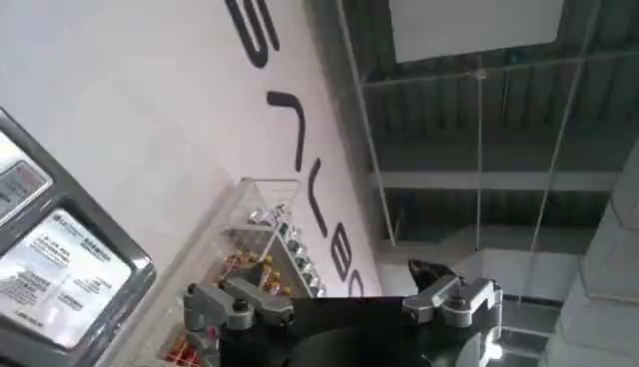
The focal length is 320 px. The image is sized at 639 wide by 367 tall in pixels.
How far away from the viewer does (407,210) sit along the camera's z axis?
1.126m

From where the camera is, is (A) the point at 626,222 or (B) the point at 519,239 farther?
(B) the point at 519,239

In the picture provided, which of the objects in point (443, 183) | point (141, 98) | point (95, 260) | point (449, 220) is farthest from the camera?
point (449, 220)

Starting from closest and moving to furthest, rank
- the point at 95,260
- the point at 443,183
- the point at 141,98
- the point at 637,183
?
1. the point at 95,260
2. the point at 141,98
3. the point at 637,183
4. the point at 443,183

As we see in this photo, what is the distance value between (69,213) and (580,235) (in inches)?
47.11

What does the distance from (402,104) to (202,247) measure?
774mm

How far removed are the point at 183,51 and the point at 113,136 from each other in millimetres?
114

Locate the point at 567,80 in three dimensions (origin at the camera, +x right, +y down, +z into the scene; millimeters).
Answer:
(610, -241, 758)

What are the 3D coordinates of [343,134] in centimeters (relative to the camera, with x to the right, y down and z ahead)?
(7.5, -10.6, 71.4)

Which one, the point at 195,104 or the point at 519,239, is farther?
the point at 519,239

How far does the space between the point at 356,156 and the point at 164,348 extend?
0.612 m

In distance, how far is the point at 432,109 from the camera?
0.913 m

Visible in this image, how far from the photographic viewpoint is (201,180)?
34.0cm

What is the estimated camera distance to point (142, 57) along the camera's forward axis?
0.276m

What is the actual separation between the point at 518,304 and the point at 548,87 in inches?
31.13

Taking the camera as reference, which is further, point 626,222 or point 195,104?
point 626,222

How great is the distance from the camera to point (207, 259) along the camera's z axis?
0.322 meters

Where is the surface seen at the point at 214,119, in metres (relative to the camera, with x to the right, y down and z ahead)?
(-0.105, -0.069, 0.355)

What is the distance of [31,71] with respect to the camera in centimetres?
20.6

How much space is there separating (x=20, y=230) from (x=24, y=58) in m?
0.194

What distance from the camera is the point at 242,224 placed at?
343mm

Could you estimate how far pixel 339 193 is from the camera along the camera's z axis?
0.708 metres

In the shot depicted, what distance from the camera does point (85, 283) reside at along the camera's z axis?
0.088 m
